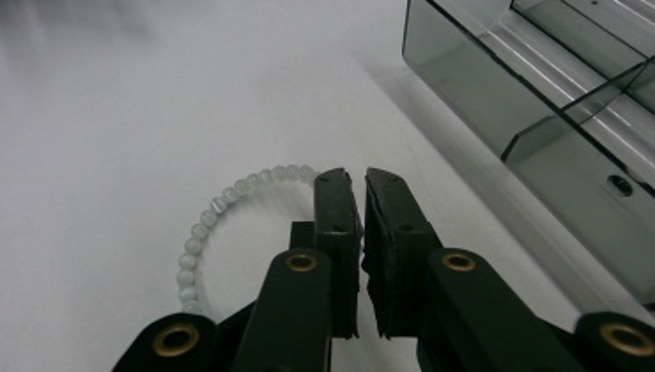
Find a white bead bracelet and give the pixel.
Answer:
(213, 204)

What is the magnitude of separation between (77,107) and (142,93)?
0.03m

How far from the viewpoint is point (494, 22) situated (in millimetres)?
177

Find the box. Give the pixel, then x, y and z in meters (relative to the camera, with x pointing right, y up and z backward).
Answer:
[556,78], at (0.097, 0.045, -0.162)

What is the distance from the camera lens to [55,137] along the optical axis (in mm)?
168

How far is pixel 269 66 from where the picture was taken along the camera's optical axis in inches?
7.11

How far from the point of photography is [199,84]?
0.18m

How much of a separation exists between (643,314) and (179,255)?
152 millimetres

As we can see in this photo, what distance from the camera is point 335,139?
0.519ft

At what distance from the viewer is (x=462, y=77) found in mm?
134

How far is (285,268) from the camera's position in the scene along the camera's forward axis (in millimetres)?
67

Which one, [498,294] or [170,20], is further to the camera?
[170,20]

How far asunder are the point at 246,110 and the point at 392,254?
0.12 m

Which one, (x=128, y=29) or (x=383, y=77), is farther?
(x=128, y=29)

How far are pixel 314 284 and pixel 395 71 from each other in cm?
13.4

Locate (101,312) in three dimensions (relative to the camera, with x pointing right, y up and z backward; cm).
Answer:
(-7.6, -4.3, -13.0)

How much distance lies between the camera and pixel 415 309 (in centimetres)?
7.5

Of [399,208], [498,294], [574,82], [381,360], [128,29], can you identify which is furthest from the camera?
[128,29]

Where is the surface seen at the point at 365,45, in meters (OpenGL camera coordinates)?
(0.018, 0.068, -0.183)
